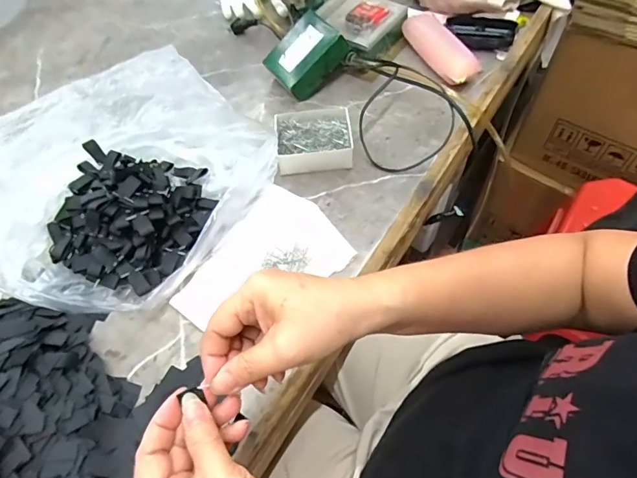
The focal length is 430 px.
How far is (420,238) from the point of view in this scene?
2.688 feet

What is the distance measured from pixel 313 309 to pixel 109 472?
0.28 m

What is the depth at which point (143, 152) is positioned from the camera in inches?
22.97

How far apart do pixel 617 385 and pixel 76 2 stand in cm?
101.6

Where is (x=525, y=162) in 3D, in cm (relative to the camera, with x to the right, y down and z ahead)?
(45.7, -16.8, 94.9)

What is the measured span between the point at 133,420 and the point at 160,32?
659mm

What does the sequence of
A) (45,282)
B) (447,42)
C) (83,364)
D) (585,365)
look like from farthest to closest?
(447,42)
(45,282)
(83,364)
(585,365)

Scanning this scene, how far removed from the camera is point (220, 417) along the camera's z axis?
0.927 feet

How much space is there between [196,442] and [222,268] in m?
0.26

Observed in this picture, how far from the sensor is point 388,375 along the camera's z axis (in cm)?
53.1

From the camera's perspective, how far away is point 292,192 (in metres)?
0.57

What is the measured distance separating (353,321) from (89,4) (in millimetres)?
867

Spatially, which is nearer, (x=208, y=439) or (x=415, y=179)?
(x=208, y=439)

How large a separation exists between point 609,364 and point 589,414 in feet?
0.10

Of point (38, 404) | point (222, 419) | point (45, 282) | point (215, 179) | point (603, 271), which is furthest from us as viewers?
point (215, 179)

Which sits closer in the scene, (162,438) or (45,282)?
(162,438)

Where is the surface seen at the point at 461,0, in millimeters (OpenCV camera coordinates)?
(229, -382, 689)

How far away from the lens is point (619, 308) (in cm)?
31.0

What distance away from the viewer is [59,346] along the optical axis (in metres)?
0.45

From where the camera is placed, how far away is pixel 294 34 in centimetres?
64.2

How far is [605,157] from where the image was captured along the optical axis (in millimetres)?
825

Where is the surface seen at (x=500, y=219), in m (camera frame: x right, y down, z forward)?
(0.460, -0.050, 1.092)
